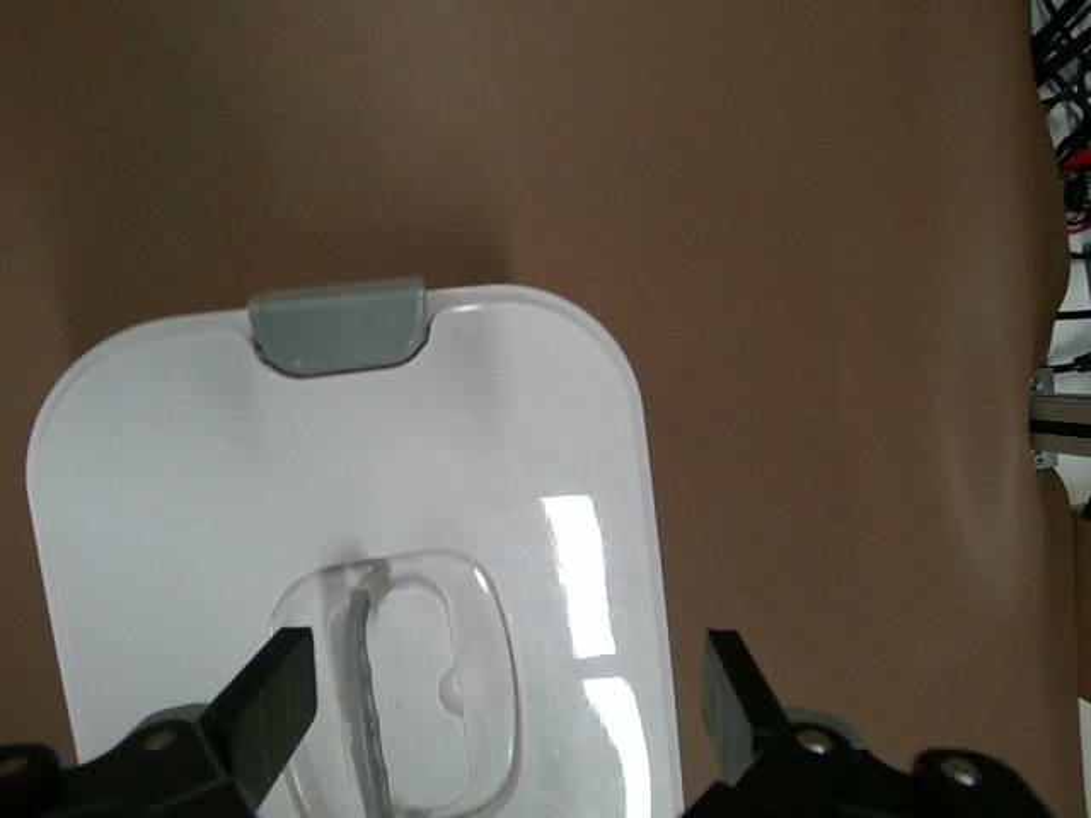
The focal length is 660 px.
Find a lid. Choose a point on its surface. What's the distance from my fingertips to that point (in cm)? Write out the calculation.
Where the fingertips would meet: at (509, 666), depth: about 16.4 cm
Lid: at (440, 510), depth: about 26.5 cm
Ahead = object depth - fingertip depth = 26.5 - 16.4 = 10.1 cm
Right of the fingertips: about -3.4 cm
Down from the fingertips: about -2.5 cm
Straight-line distance = sqrt(ahead^2 + right^2 + down^2) = sqrt(10.1^2 + (-3.4)^2 + (-2.5)^2) = 10.9 cm
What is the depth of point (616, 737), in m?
0.294
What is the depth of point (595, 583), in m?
0.283
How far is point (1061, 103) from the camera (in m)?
0.507
